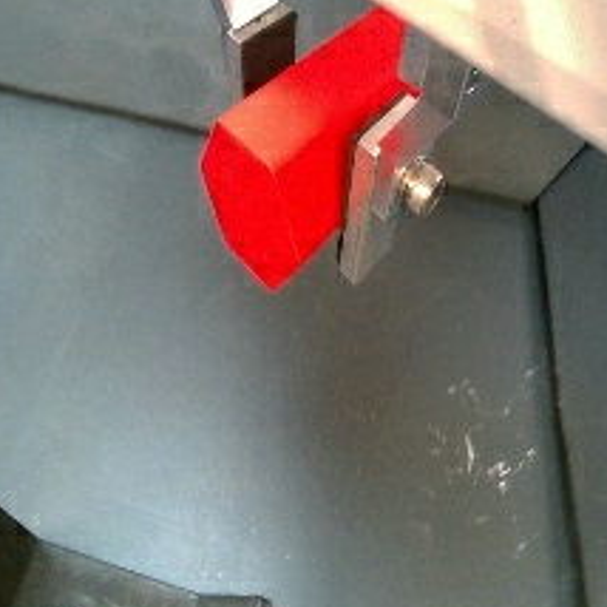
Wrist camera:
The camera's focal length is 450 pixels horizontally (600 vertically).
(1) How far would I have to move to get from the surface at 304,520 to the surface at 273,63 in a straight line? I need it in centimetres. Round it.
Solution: 14 cm
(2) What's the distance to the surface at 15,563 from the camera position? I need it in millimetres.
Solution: The depth is 167 mm.
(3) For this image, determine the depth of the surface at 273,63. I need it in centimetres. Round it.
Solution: The surface at 273,63 sits about 14 cm away.
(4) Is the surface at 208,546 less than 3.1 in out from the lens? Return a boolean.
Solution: False
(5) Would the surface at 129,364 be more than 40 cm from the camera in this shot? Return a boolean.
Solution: False
